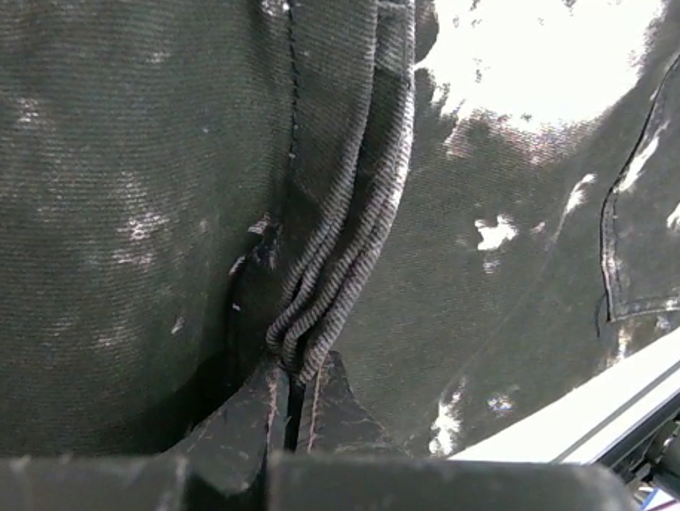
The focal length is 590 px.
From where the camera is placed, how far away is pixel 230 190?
0.132 meters

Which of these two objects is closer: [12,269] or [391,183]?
[12,269]

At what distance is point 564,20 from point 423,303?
9.5 centimetres

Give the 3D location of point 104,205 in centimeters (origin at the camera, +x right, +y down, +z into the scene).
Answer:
(-4.4, -0.9, 10.9)

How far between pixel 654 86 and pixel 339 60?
0.152m

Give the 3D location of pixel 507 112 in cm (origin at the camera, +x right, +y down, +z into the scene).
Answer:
(5.1, -4.4, 18.2)

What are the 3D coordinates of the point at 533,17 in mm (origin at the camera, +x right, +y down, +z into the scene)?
(55, -67, 170)

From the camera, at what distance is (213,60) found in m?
0.117

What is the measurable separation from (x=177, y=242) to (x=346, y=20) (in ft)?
0.187

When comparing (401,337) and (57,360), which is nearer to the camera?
(57,360)

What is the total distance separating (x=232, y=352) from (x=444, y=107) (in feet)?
0.296

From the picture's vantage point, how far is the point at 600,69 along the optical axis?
0.193 meters

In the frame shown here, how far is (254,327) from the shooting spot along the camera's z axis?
144mm

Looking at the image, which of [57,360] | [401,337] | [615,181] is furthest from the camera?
[615,181]

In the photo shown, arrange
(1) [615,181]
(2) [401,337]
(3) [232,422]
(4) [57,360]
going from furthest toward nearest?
1. (1) [615,181]
2. (2) [401,337]
3. (4) [57,360]
4. (3) [232,422]

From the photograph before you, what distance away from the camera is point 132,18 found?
0.339 ft

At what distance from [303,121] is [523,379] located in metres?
0.174

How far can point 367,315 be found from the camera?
0.183 m

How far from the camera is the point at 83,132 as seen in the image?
10.3cm

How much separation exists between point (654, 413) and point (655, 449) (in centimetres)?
2.8

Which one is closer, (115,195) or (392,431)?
(115,195)

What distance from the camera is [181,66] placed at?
11.2 centimetres

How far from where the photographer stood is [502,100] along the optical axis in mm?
179
